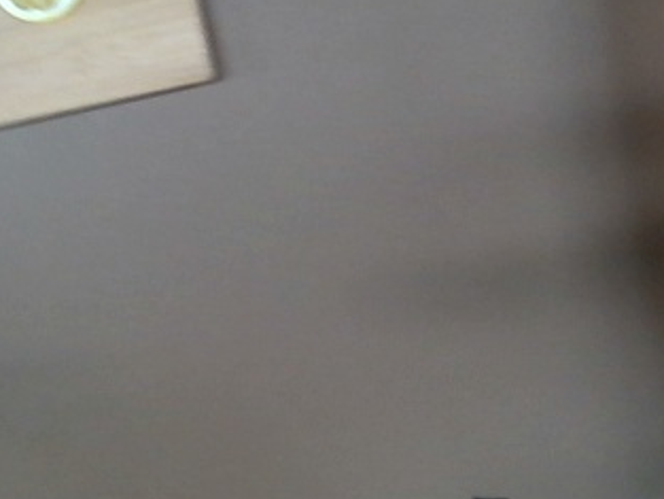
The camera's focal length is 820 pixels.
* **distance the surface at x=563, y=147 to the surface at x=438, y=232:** 9 cm.
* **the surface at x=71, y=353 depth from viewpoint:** 53 cm.
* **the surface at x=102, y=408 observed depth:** 54 cm.
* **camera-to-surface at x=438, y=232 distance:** 51 cm.
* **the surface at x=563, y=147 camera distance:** 49 cm.
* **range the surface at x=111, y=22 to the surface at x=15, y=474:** 31 cm.
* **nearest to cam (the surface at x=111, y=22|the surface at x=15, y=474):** The surface at x=111, y=22.
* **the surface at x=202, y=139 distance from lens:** 50 cm.
